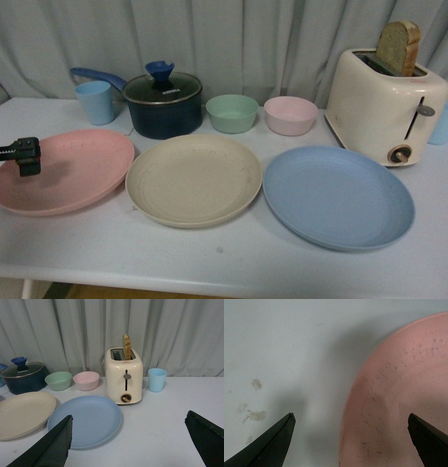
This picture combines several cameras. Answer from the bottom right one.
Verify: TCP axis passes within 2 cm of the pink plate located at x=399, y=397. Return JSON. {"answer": false}
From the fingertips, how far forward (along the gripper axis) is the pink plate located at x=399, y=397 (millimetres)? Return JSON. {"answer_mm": 19}
